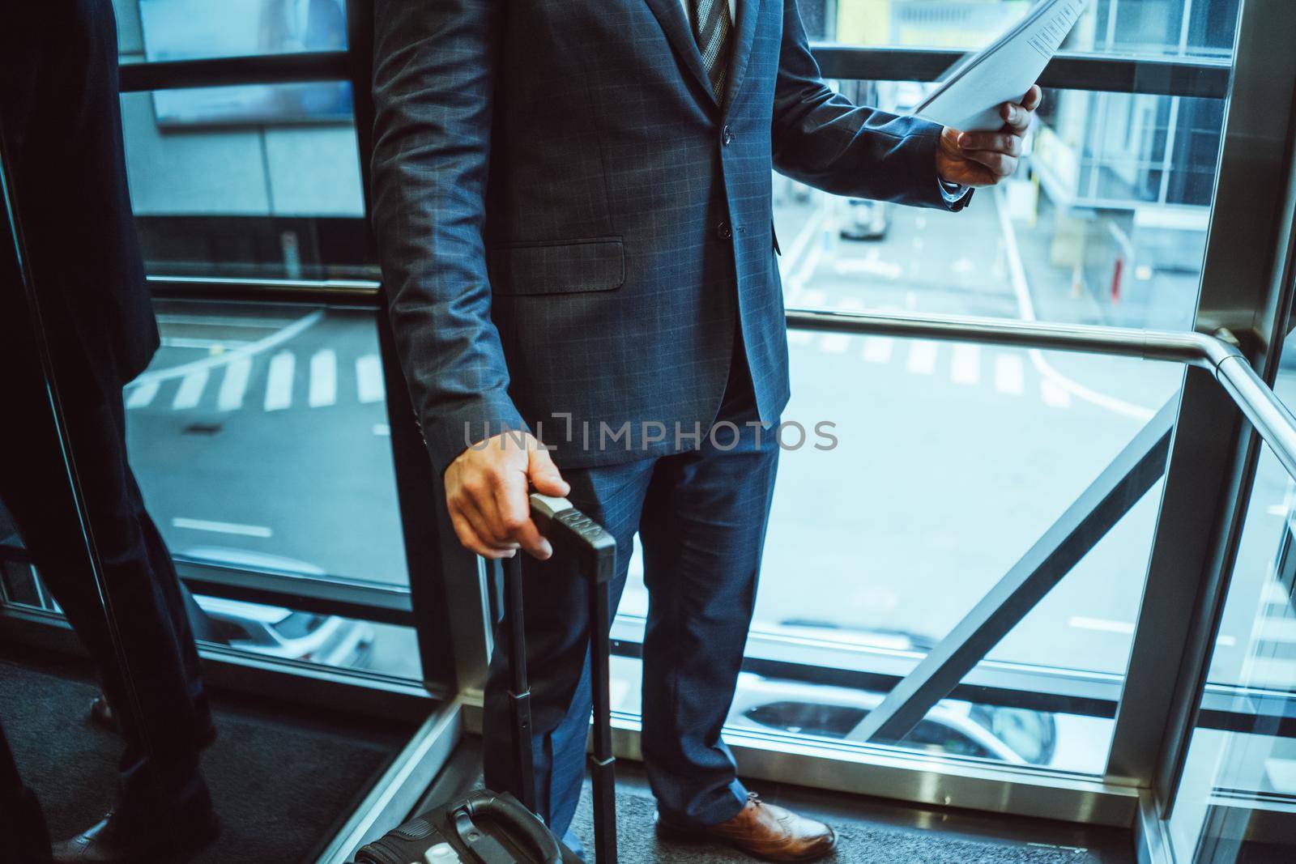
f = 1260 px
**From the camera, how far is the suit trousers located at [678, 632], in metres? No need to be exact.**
~1.93 metres

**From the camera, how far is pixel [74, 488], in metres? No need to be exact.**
~1.48 metres

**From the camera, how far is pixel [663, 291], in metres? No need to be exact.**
~1.62 metres

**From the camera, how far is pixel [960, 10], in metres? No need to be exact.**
~2.02 metres

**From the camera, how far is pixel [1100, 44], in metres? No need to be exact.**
~1.96 metres

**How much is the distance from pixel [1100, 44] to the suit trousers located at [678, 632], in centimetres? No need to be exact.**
~112 centimetres

